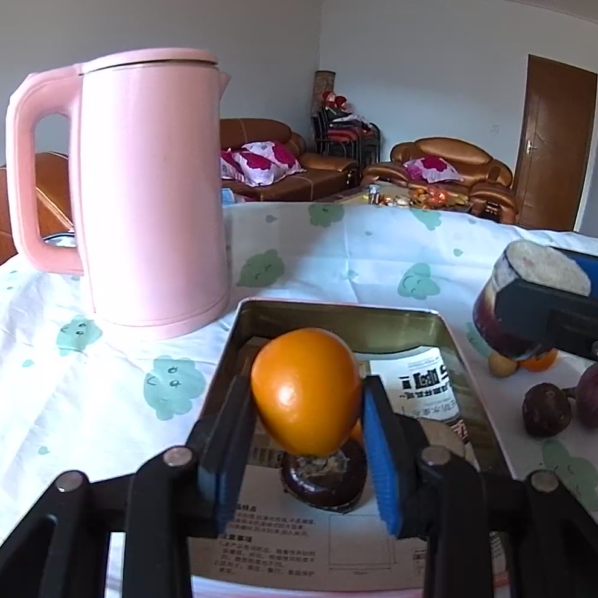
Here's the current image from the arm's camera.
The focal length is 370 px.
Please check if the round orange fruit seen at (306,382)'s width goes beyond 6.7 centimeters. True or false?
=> false
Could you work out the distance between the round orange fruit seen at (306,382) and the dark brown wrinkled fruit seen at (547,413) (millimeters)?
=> 199 millimeters
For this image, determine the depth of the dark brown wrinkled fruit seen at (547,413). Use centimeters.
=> 20.1 centimeters
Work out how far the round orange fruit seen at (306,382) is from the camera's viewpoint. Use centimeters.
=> 10.0 centimeters
